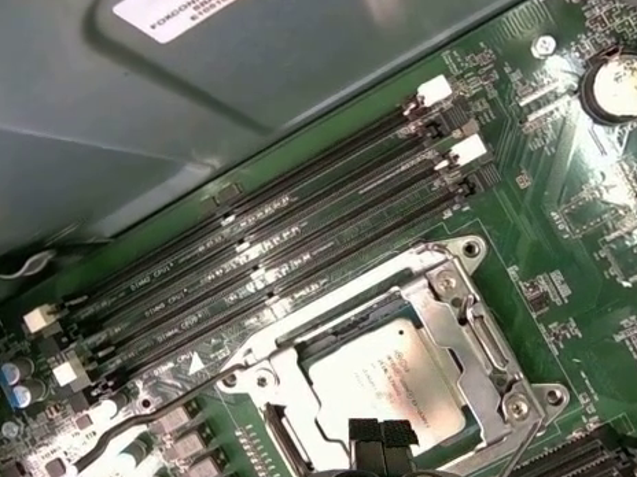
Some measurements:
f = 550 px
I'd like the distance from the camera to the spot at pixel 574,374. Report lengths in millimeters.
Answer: 177 mm.
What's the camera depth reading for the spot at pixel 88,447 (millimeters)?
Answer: 202 mm.
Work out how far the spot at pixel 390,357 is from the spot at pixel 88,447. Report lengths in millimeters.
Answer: 116 mm.
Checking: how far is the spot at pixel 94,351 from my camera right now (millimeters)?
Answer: 190 mm.
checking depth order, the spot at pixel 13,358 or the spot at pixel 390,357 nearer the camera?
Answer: The spot at pixel 390,357.
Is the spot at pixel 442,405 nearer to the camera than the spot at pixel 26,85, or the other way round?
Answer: The spot at pixel 26,85.
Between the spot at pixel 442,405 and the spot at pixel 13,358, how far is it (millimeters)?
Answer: 154 mm.
